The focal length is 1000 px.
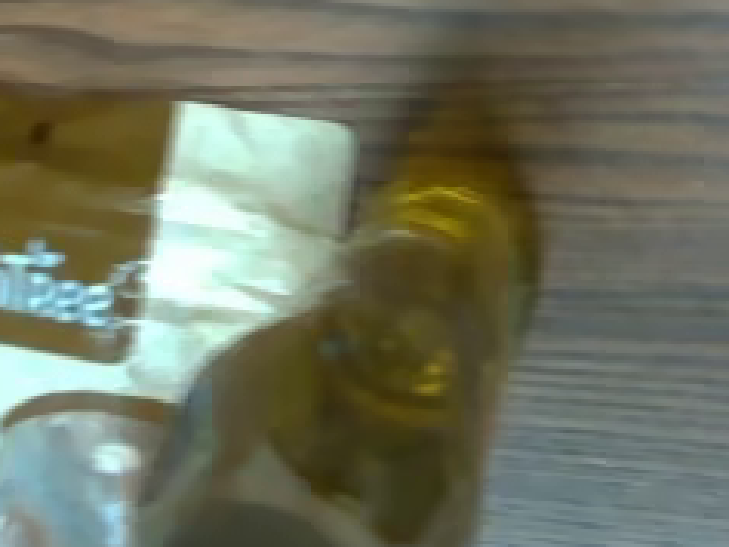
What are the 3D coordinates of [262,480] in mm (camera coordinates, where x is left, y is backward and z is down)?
(12, -117, 24)

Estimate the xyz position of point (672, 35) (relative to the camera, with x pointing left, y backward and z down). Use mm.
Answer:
(-67, -221, -52)

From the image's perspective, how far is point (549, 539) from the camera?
0.26 meters

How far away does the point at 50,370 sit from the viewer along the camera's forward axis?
0.24 m

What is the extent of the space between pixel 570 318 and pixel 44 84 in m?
0.15

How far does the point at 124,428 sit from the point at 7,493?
0.04 metres

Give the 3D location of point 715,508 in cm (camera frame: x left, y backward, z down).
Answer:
(-8.4, -24.8, 5.7)

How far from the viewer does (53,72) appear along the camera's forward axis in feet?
0.84

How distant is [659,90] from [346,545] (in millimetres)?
148

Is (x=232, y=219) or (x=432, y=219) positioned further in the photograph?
(x=232, y=219)

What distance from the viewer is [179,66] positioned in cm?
24.8

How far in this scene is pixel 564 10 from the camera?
0.23m

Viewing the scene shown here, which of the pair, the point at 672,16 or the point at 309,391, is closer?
the point at 309,391

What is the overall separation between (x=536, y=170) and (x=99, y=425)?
0.12 meters

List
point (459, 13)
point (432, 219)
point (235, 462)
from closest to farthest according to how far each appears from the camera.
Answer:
point (235, 462) → point (432, 219) → point (459, 13)

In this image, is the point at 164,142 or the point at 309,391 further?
the point at 164,142

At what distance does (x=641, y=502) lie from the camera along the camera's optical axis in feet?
0.83

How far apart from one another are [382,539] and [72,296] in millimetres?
143

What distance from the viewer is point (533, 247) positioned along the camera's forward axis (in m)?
0.24

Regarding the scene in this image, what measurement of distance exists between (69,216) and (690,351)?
5.97 inches

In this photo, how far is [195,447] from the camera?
0.407ft

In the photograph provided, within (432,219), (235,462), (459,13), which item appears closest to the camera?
(235,462)

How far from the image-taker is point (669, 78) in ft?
0.73
